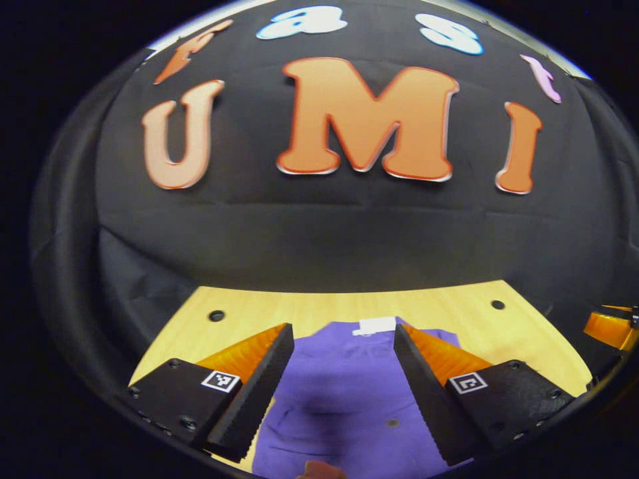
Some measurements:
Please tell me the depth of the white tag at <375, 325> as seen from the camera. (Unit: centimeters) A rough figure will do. 48 cm from the camera.
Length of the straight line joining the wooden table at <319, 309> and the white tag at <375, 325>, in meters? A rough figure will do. About 0.17 m apart.
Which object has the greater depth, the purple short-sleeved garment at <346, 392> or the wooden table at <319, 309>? The wooden table, by depth.
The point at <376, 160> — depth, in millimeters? It's about 415 mm away.
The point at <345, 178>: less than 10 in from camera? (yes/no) no
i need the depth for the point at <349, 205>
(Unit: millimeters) It's about 480 mm away.
